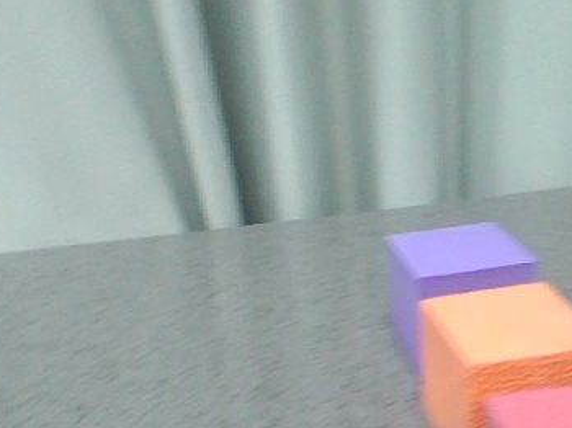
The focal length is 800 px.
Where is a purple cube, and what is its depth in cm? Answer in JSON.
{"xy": [466, 258], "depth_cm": 40.0}
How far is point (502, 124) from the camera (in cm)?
65.3
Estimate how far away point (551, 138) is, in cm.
65.2
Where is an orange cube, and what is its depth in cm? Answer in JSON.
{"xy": [502, 340], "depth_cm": 32.3}
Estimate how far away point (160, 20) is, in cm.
56.9
